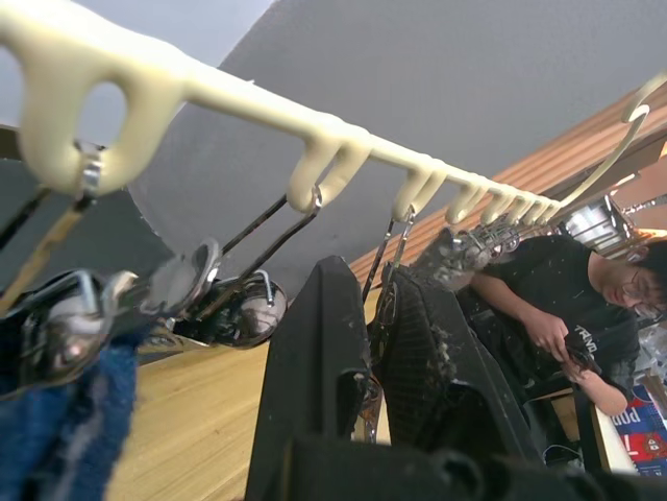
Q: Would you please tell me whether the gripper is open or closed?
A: The gripper's black jaws look nearly closed, with only a small gap between them.
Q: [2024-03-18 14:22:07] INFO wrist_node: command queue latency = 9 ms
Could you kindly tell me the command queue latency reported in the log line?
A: 9 ms
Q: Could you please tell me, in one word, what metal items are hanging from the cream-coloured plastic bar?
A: Clips
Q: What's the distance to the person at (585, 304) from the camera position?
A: 107.3 centimeters
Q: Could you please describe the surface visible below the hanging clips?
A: It is a light, yellowish surface that looks like wood.
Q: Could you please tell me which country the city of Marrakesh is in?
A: Morocco
